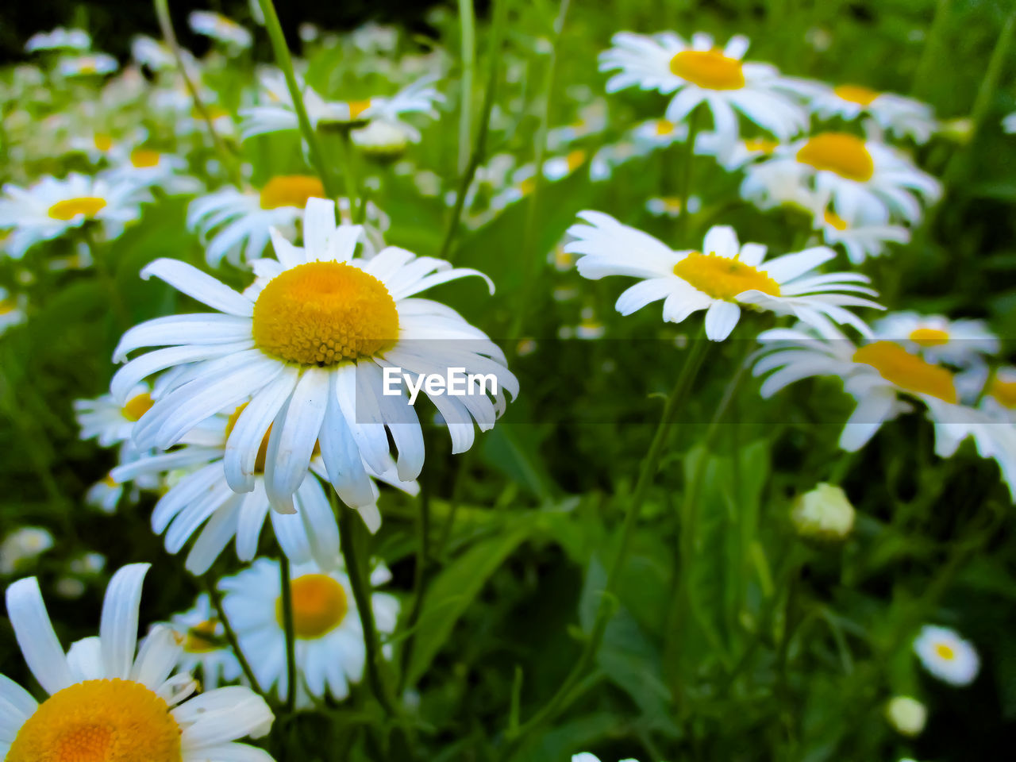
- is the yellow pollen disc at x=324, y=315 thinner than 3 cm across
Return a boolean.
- true
